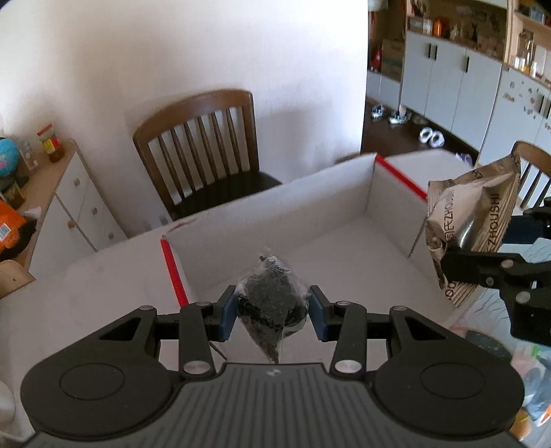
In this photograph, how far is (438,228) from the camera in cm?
12.8

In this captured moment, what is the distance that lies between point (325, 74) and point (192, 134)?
616 mm

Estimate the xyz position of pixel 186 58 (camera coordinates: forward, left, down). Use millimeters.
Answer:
(704, 298, -589)

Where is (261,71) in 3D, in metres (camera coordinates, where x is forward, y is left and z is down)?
(0.848, 0.046, -0.602)

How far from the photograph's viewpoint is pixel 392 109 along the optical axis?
7.479 feet

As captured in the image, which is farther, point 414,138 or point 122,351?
point 414,138

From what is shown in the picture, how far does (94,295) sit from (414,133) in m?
2.631

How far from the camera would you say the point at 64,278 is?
33.9 cm

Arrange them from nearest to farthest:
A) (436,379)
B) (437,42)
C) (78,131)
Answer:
1. (436,379)
2. (78,131)
3. (437,42)

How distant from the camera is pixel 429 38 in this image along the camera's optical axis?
1.426 m

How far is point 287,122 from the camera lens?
1.049m

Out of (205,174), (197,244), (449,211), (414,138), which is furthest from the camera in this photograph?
(414,138)

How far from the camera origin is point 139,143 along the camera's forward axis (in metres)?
0.710

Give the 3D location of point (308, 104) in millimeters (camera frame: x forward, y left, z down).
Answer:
(1026, -154, -547)

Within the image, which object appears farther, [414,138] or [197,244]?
[414,138]

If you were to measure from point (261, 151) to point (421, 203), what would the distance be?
92.4cm

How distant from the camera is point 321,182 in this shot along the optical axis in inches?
11.47

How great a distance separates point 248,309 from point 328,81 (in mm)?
1121

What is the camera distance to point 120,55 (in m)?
0.589

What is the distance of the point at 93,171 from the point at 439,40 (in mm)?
2525

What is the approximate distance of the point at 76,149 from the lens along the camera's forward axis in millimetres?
707

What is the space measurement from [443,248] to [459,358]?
93 mm

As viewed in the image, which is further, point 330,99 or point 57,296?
point 330,99
